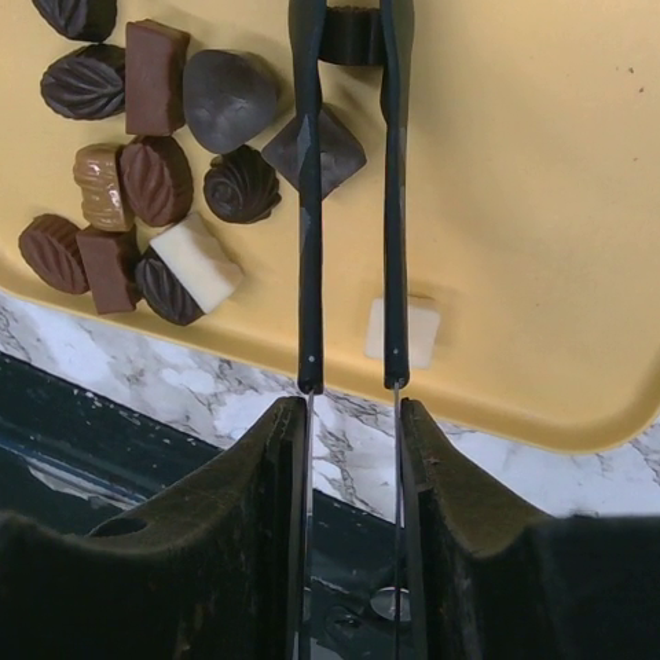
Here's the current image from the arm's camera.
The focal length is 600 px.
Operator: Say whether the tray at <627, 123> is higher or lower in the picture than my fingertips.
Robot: Higher.
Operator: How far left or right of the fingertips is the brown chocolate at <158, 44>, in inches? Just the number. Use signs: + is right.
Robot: -2.5
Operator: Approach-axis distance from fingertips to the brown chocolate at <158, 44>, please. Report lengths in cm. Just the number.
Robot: 11.2
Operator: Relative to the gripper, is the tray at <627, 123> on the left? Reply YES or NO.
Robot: NO.
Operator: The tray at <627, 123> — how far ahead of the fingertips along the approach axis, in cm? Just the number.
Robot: 10.0
